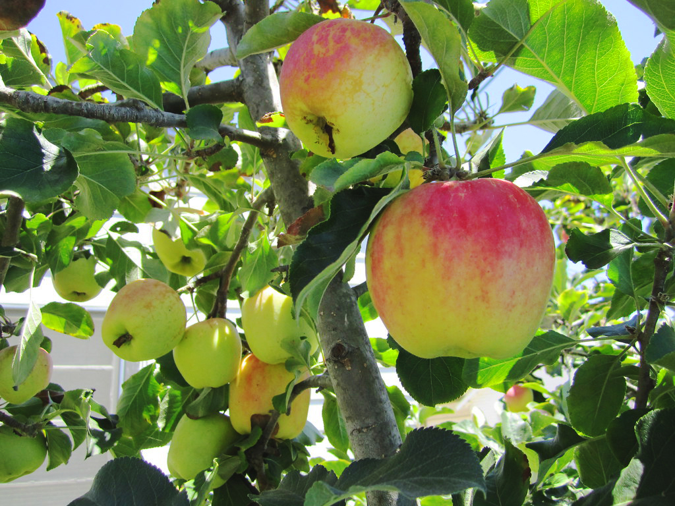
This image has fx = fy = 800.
The spot at pixel (x=16, y=133) appears at a camera distance of 39.9 cm.
The distance separating the ripening apple seen at (x=461, y=269) and the apple cluster seen at (x=215, y=362) is roughly 28.1 cm.
Seen from the camera, the apple cluster seen at (x=215, y=362) lies at a depth of 56.7 cm.
The vector from the tree branch seen at (x=236, y=255) to the green leaf seen at (x=333, y=243) has a length of 27.8 cm.
